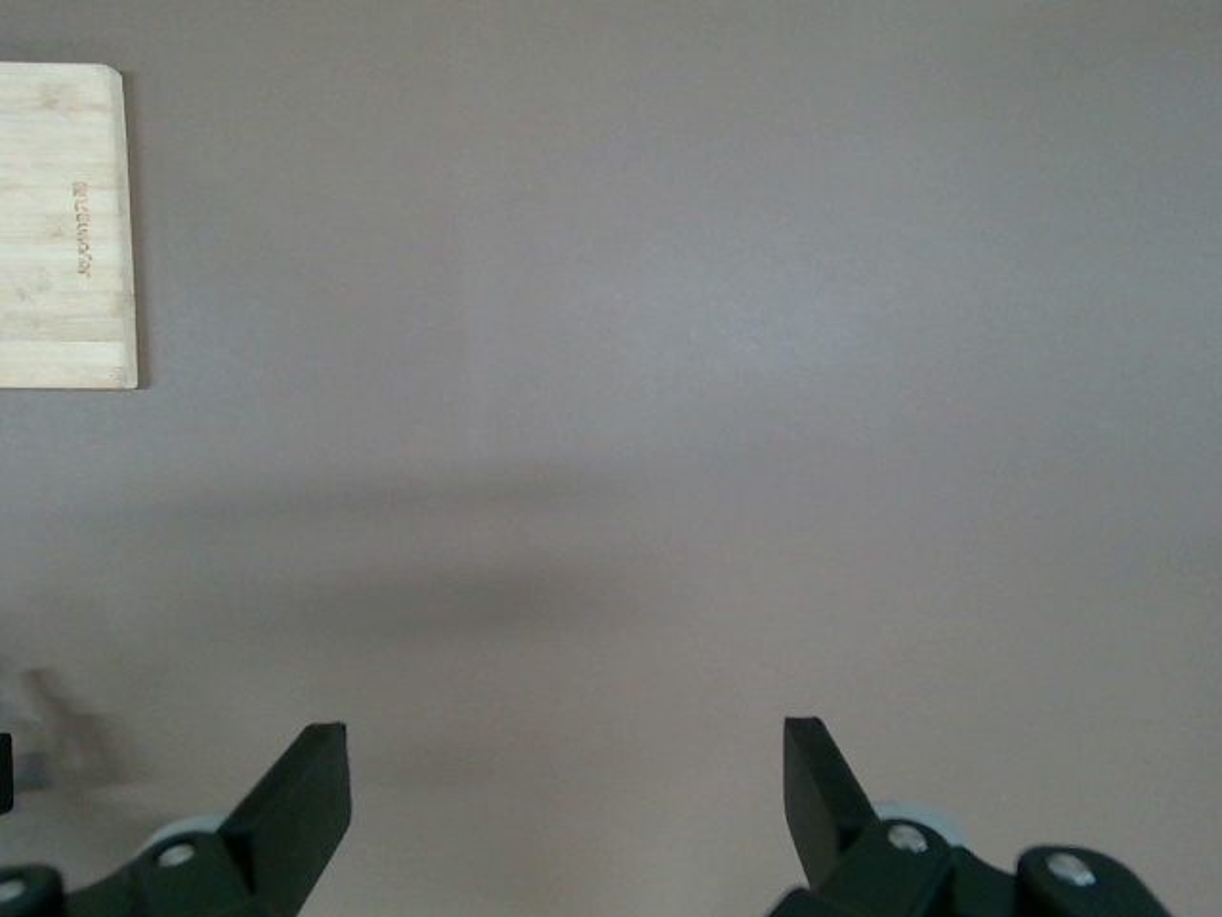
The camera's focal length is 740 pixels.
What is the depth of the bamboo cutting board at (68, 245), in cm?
54.9
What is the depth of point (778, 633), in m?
0.601
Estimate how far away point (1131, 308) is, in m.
0.574
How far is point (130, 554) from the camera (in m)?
0.597
